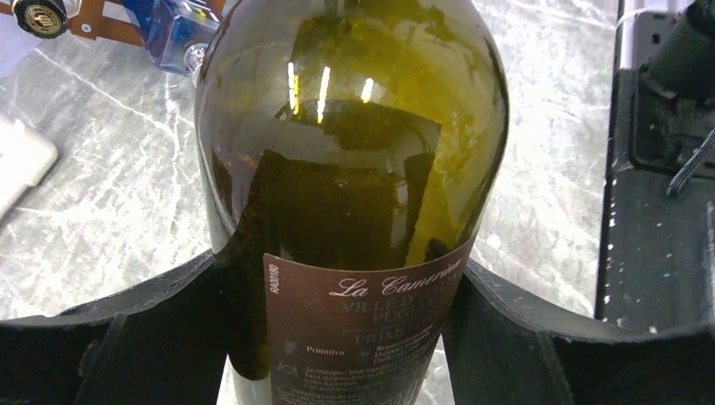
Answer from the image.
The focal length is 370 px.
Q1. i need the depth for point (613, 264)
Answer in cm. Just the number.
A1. 25.8

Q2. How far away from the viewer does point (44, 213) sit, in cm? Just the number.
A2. 34.8

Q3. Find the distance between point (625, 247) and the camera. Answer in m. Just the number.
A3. 0.263

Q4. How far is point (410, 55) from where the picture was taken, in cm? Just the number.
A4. 6.5

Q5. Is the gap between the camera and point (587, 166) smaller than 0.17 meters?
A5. No

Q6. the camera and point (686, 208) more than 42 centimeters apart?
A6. No

